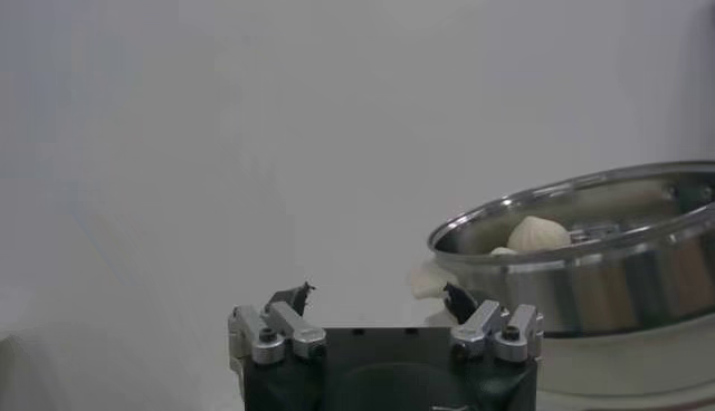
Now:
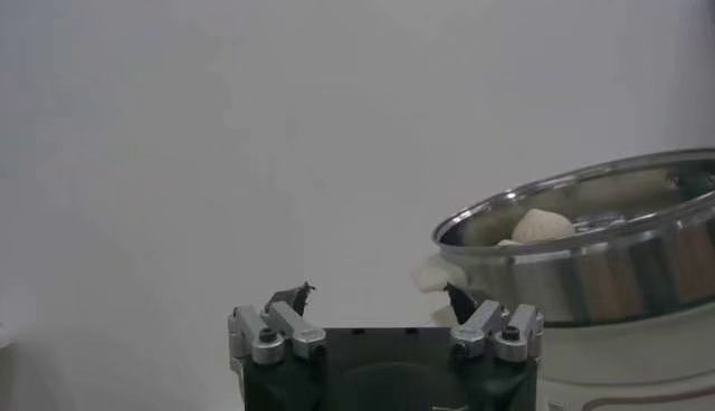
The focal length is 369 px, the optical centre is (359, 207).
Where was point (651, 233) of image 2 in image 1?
[645, 246]
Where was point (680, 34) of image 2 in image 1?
[682, 42]
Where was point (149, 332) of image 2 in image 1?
[144, 331]
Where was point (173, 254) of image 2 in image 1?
[170, 253]
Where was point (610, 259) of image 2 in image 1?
[604, 271]
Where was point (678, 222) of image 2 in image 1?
[672, 236]
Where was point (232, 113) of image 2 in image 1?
[232, 114]
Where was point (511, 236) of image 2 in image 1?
[506, 243]
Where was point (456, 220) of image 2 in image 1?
[452, 226]
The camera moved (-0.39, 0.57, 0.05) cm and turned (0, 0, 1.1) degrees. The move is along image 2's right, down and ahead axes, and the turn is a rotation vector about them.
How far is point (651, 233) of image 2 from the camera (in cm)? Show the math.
Same point in image 1: (645, 246)
Lens distortion: small
Without the rotation = (645, 246) rotated by (0, 0, -1.1) degrees = (646, 241)
Shift in y = 241 - 233 = 8 px, too small to triangulate
Depth ~ 26.5 cm
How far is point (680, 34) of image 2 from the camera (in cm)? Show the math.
Same point in image 1: (682, 42)
Lens distortion: small
Without the rotation = (682, 42) rotated by (0, 0, -1.1) degrees = (679, 36)
Shift in y = 36 - 34 = 2 px, too small to triangulate
Depth ~ 73.7 cm
